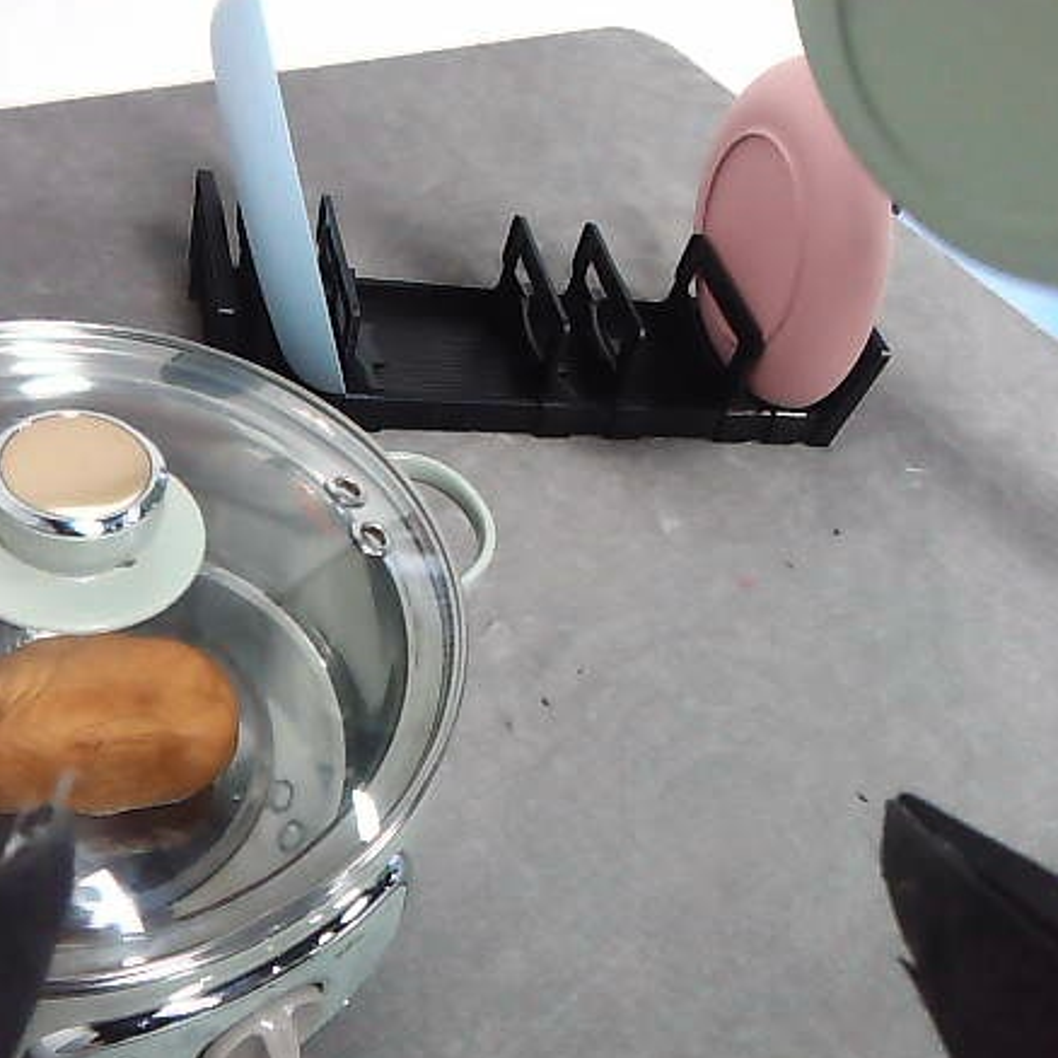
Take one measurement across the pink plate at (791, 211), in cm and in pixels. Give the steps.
Real size ~ 17.7 cm
Edges: (749, 87), (847, 372)
Size in pixels = sqrt((847 - 749)**2 + (372 - 87)**2) = 301 px
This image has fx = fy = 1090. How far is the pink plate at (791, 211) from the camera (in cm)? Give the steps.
Depth = focal length * real size / size in pixels = 1090 * 17.7 / 301 = 64.1 cm
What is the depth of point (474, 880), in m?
0.47
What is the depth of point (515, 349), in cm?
69.4
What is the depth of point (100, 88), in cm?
77.3
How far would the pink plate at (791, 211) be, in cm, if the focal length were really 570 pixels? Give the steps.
Depth = focal length * real size / size in pixels = 570 * 17.7 / 301 = 33.5 cm
